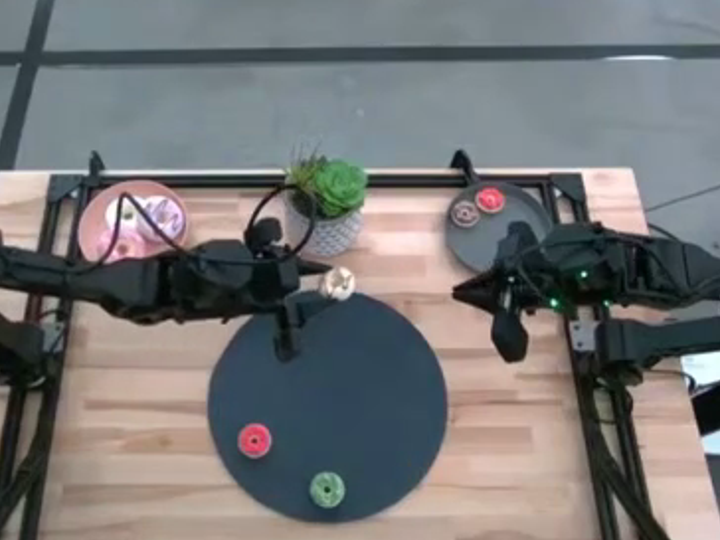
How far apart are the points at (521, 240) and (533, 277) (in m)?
0.05
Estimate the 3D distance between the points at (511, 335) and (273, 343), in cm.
29.2
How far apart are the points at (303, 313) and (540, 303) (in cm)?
29.3
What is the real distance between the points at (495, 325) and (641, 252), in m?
0.18
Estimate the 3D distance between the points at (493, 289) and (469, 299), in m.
0.05
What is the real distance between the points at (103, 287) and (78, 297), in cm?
3.4
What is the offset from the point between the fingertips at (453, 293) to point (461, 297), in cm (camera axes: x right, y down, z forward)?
0.7, 0.5, -1.7
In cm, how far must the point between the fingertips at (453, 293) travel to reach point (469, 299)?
2.9
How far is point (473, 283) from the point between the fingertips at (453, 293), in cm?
3.3
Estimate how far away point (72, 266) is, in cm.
71.6
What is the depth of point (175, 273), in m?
0.75
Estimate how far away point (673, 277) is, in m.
0.68
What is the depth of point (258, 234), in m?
0.84
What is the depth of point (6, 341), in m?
0.87
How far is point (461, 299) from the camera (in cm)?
84.9
